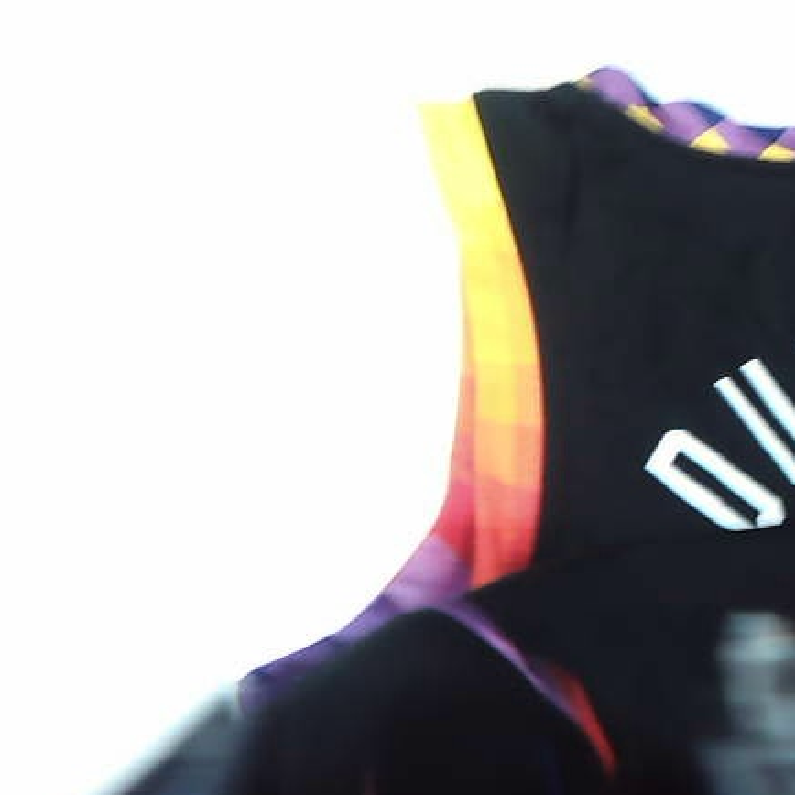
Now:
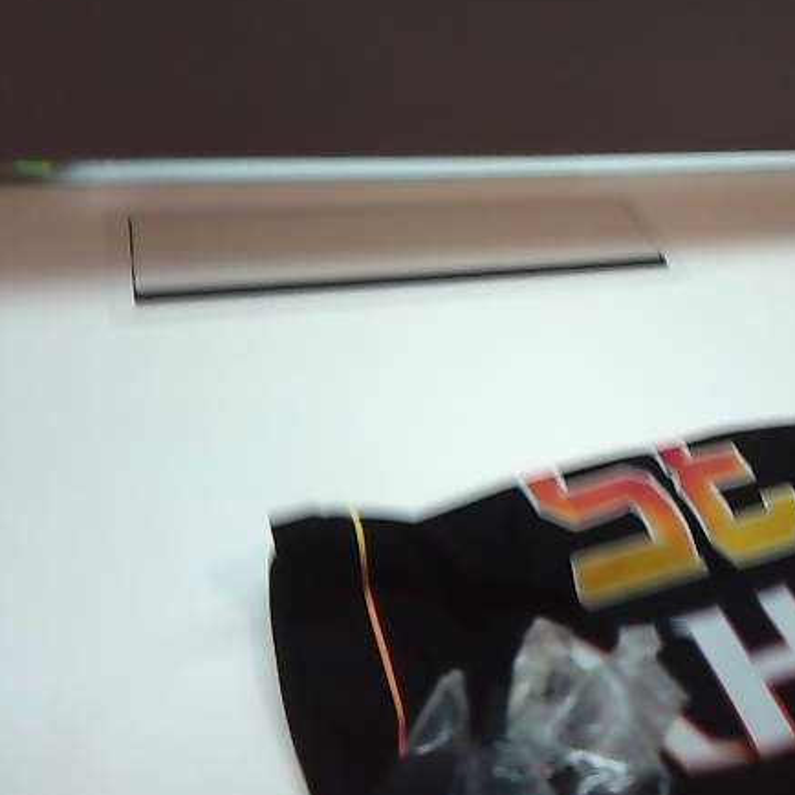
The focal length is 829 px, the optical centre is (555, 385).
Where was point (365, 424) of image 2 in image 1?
[370, 145]
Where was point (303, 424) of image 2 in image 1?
[265, 124]
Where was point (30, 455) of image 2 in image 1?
out of view
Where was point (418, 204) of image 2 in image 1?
out of view
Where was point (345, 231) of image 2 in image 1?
out of view
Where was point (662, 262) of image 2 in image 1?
out of view
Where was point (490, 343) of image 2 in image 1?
[593, 50]
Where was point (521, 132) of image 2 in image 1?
out of view
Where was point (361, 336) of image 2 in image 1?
out of view
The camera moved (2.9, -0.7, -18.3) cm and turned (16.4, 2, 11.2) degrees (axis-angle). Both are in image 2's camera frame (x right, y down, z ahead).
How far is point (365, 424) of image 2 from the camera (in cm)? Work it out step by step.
Match in image 1: (370, 145)
Lens distortion: small
Corrected for the turn = (370, 145) rotated by (-16.4, -2, -11.2) degrees = (327, 428)
Disparity in x = 327 - 365 = -38 px
Pixels from centre = 327 - 555 = -228 px
Depth = (focal length · move right - pixels from centre · move ahead) / disparity = (829 · 2.9 - (-228) · (-18.3)) / (-38) = (2404.1 - 4172.4) / (-38) = -1768.3 / (-38) = 46.5 cm
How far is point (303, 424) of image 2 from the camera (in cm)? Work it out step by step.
Match in image 1: (265, 124)
Lens distortion: small
Corrected for the turn = (265, 124) rotated by (-16.4, -2, -11.2) degrees = (222, 428)
Disparity in x = 222 - 303 = -81 px
Pixels from centre = 222 - 555 = -333 px
Depth = (focal length · move right - pixels from centre · move ahead) / disparity = (829 · 2.9 - (-333) · (-18.3)) / (-81) = (2404.1 - 6093.9) / (-81) = -3689.8 / (-81) = 45.6 cm
